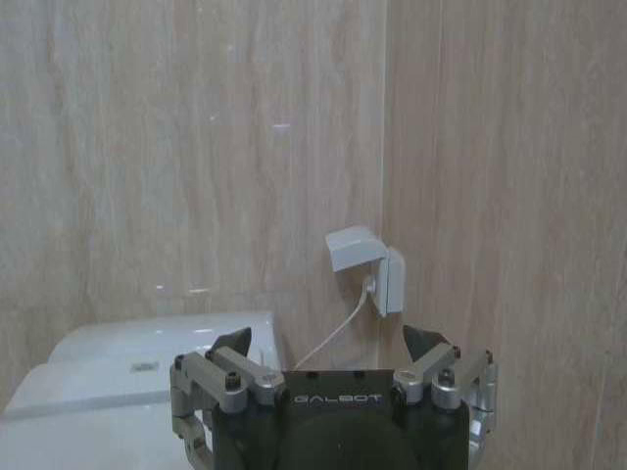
Prompt: How much farther than the spot at pixel <574, 450> is the spot at pixel <116, 190> from the camera?
Response: Approximately 0.394 m.

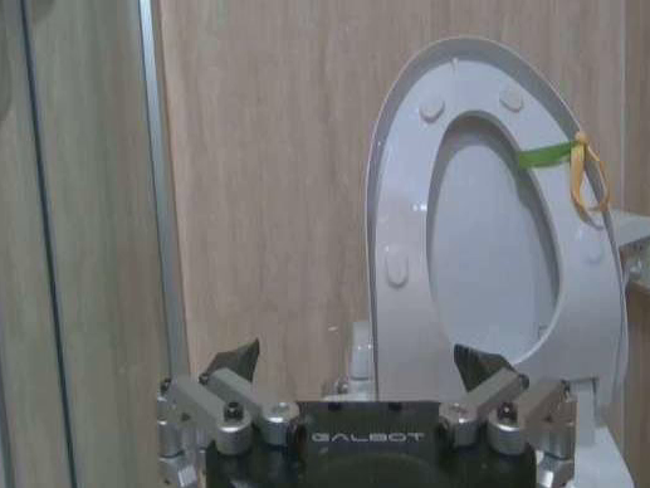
Prompt: How much farther than the spot at pixel <499, 253> is the spot at pixel <218, 24> from the camera?
Response: Approximately 0.270 m.

